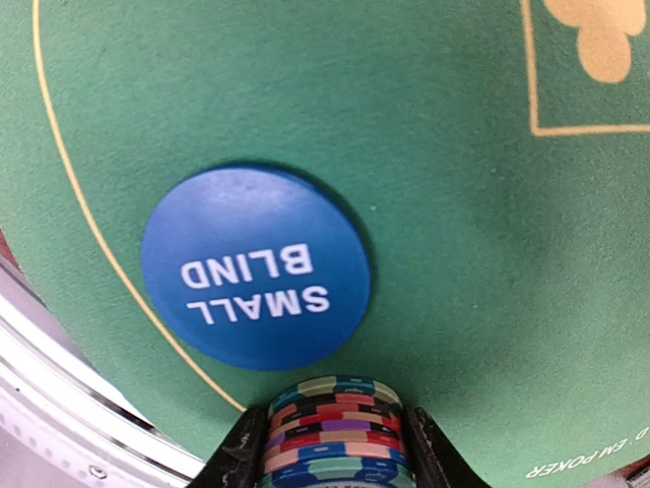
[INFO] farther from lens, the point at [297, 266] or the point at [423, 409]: The point at [423, 409]
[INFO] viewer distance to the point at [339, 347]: 79 millimeters
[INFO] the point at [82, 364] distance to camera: 88 millimeters
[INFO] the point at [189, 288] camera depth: 68 millimeters
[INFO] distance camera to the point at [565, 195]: 63 millimeters
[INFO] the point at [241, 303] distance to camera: 69 millimeters
